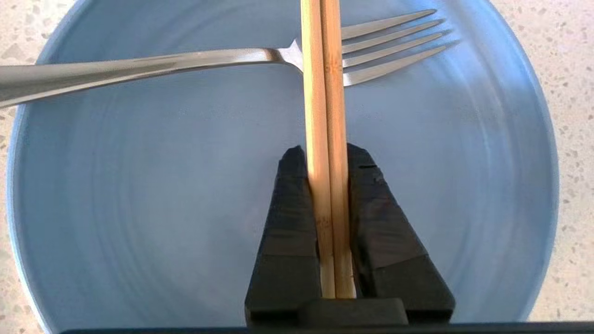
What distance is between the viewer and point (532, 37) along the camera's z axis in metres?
0.15

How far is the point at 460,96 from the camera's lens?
0.450ft

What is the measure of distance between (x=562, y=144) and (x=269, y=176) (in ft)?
0.50

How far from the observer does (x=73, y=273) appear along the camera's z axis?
0.10 m

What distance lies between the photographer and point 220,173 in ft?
0.41

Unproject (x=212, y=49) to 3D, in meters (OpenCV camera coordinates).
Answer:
(-0.034, -0.050, 0.123)

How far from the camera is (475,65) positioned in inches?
5.27

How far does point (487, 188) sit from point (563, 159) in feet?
0.18

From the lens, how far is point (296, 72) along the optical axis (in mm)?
128

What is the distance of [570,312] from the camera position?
0.15 m

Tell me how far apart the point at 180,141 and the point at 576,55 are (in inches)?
7.98

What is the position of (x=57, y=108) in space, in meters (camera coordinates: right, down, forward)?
(-0.082, -0.022, 0.104)

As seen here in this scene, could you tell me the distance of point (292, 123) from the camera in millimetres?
128

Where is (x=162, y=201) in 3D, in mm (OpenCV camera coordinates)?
(-53, 12, 120)

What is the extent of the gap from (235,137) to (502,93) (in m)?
0.12

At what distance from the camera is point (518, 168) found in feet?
0.43

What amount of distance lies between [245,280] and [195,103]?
75 mm

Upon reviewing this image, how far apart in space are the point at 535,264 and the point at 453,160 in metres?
0.05
